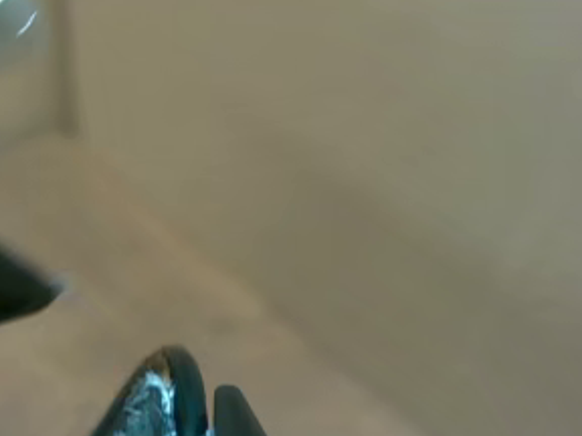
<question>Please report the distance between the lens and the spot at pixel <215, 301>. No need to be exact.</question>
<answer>83 cm</answer>
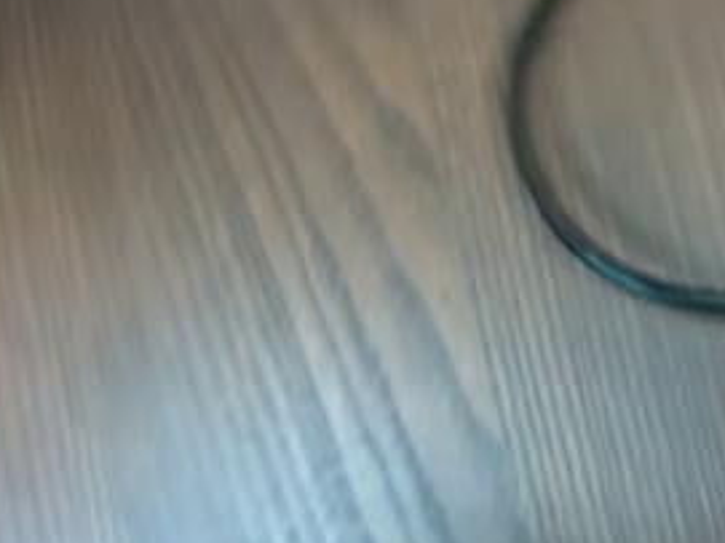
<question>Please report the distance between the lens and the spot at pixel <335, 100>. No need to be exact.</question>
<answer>24 cm</answer>
